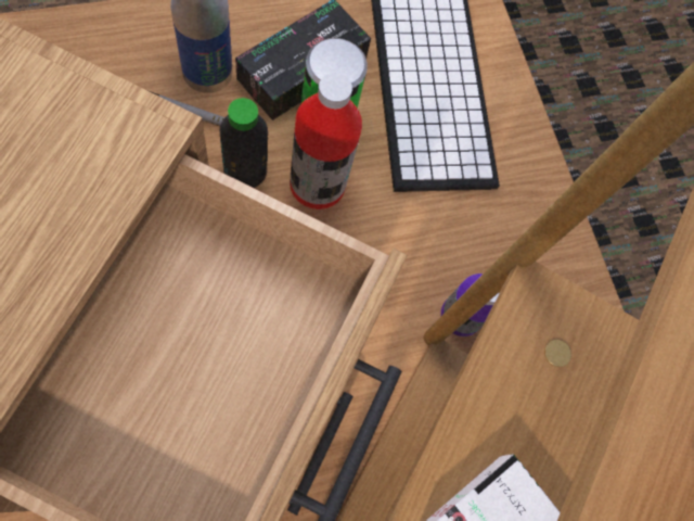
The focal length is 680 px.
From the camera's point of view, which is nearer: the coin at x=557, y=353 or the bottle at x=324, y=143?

coin

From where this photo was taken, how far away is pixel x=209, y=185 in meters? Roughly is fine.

0.53

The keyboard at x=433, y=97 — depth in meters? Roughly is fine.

0.85

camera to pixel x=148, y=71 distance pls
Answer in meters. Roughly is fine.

0.83

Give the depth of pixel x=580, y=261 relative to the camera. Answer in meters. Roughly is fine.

0.81

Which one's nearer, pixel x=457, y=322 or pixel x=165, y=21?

pixel x=457, y=322

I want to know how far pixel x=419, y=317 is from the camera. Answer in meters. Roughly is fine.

0.77

